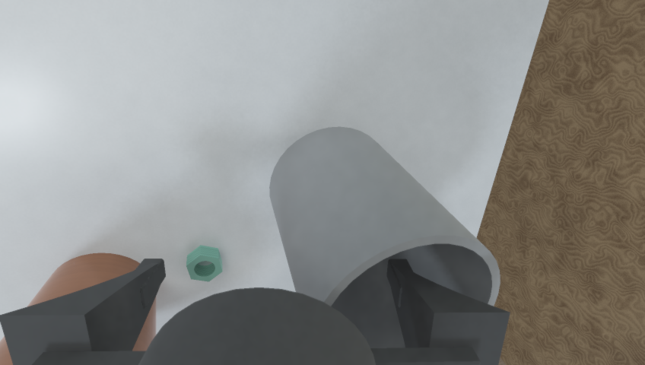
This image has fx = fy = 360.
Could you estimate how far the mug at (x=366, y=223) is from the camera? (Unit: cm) 11 cm.
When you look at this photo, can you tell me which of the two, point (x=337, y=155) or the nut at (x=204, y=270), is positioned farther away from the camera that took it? The nut at (x=204, y=270).
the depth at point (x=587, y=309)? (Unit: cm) 53 cm.
